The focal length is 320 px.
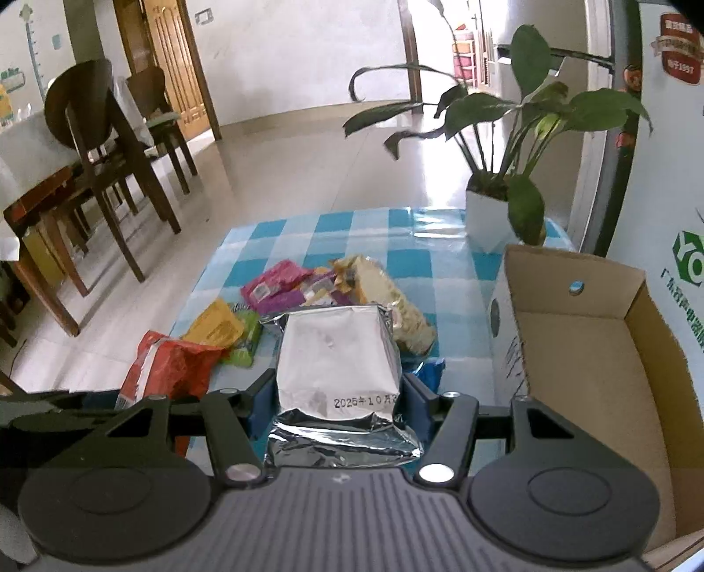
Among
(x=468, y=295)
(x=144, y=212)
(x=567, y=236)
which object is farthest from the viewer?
(x=144, y=212)

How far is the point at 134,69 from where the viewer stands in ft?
6.937

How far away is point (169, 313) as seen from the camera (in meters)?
0.879

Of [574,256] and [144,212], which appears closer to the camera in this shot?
[574,256]

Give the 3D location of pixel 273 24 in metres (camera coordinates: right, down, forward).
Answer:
(-0.525, -2.148, 1.818)

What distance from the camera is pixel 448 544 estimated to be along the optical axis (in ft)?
0.121

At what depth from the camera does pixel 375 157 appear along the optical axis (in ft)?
4.961

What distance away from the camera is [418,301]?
349 mm

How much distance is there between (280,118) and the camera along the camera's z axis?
2.388 meters

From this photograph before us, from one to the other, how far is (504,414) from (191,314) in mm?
411

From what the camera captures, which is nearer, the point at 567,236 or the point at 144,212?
the point at 567,236

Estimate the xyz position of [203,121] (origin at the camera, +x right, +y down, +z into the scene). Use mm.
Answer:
(-1494, -1945, 2926)

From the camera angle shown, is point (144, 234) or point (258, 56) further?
point (258, 56)

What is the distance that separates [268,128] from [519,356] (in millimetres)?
2807

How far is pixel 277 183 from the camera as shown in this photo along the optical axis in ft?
4.744

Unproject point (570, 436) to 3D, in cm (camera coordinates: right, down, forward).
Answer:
(5.6, 3.3, 6.1)

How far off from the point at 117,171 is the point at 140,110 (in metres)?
0.842

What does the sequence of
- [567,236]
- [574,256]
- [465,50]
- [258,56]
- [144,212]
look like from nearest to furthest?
[574,256] → [567,236] → [144,212] → [258,56] → [465,50]

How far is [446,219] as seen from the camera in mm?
461

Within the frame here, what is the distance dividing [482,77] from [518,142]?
3.158m

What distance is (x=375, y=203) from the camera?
1.171 metres

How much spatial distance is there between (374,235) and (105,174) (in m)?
1.033

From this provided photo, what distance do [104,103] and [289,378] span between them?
1.260 m
